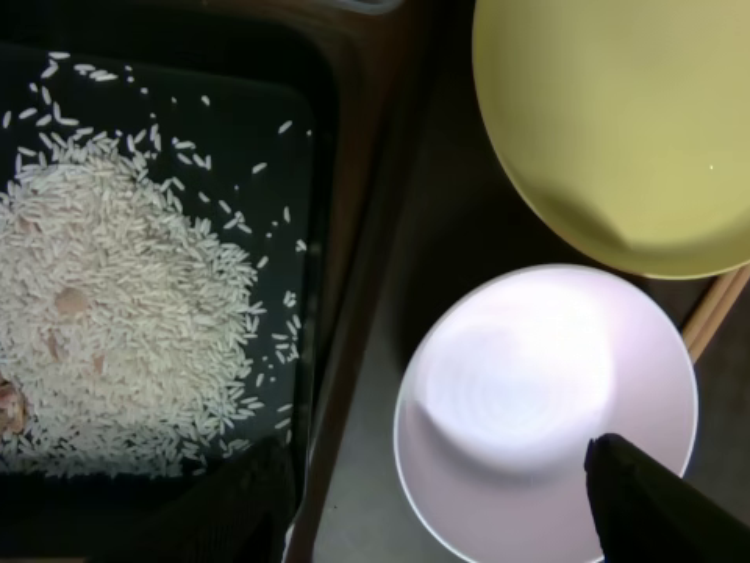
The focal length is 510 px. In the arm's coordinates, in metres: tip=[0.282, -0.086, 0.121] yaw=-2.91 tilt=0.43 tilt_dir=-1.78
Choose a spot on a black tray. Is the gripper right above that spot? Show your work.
Black tray: at (242, 63)
Spot straight below the gripper: (376, 338)
Error right in the picture ≈ -0.054 m
Error up in the picture ≈ 0.111 m
Picture right, in the arm's axes = (cos(yaw), sin(yaw)) = (cos(-2.91), sin(-2.91)) = (-0.973, -0.230)
Picture up, in the arm's axes = (-sin(yaw), cos(yaw)) = (0.230, -0.973)
Move = error right * picture right + error up * picture up = -0.054 * (-0.973, -0.230) + 0.111 * (0.230, -0.973) = (0.078, -0.096) m
New position = tip + move = (0.282, -0.086) + (0.078, -0.096) = (0.360, -0.182) m
Length of the move = sqrt(0.078^2 + (-0.096)^2) = 0.124 m
Lined up (within 0.02 m)? 0.124 >= 0.02, so no
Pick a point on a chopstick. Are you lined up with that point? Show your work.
Chopstick: at (708, 315)
Spot straight below the gripper: (376, 338)
Error right in the picture ≈ 0.161 m
Error up in the picture ≈ 0.009 m
Picture right, in the arm's axes = (cos(yaw), sin(yaw)) = (cos(-2.91), sin(-2.91)) = (-0.973, -0.230)
Picture up, in the arm's axes = (-sin(yaw), cos(yaw)) = (0.230, -0.973)
Move = error right * picture right + error up * picture up = 0.161 * (-0.973, -0.230) + 0.009 * (0.230, -0.973) = (-0.155, -0.046) m
New position = tip + move = (0.282, -0.086) + (-0.155, -0.046) = (0.127, -0.132) m
Length of the move = sqrt((-0.155)^2 + (-0.046)^2) = 0.162 m
Lined up (within 0.02 m)? 0.162 >= 0.02, so no
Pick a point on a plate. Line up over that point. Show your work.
Plate: at (674, 108)
Spot straight below the gripper: (376, 338)
Error right in the picture ≈ 0.137 m
Error up in the picture ≈ 0.106 m
Picture right, in the arm's axes = (cos(yaw), sin(yaw)) = (cos(-2.91), sin(-2.91)) = (-0.973, -0.230)
Picture up, in the arm's axes = (-sin(yaw), cos(yaw)) = (0.230, -0.973)
Move = error right * picture right + error up * picture up = 0.137 * (-0.973, -0.230) + 0.106 * (0.230, -0.973) = (-0.109, -0.135) m
New position = tip + move = (0.282, -0.086) + (-0.109, -0.135) = (0.173, -0.221) m
Length of the move = sqrt((-0.109)^2 + (-0.135)^2) = 0.174 m
Lined up before the move (within 0.02 m)? 0.174 >= 0.02, so no
